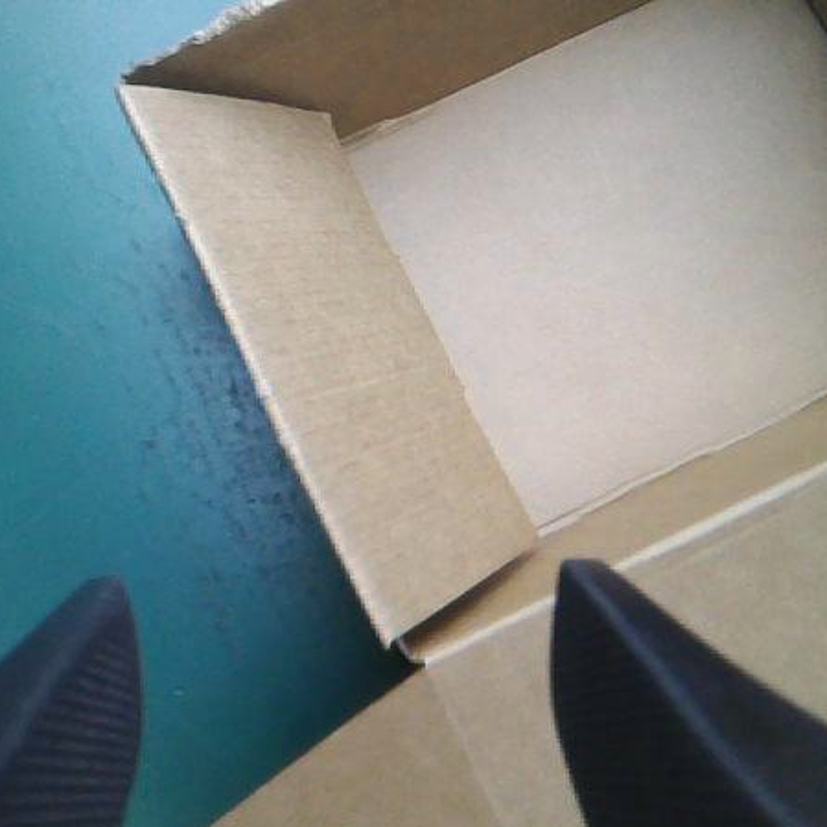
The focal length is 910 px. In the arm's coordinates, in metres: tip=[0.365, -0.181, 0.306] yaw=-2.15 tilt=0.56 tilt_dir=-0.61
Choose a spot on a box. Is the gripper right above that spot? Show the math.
Box: at (568, 275)
Where the gripper would land: (331, 598)
Gap right in the image ≈ 0.100 m
Gap up in the image ≈ 0.126 m
Image right, in the arm's axes = (cos(yaw), sin(yaw)) = (cos(-2.15), sin(-2.15)) = (-0.547, -0.837)
Image up, in the arm's axes = (-sin(yaw), cos(yaw)) = (0.837, -0.547)
Move = gap right · image right + gap up · image up = 0.100 · (-0.547, -0.837) + 0.126 · (0.837, -0.547) = (0.051, -0.153) m
New position = tip + move = (0.365, -0.181) + (0.051, -0.153) = (0.416, -0.334) m
Length of the move = √(0.051² + (-0.153)²) = 0.161 m
Lined up (within 0.02 m)? 0.161 ≥ 0.02, so no
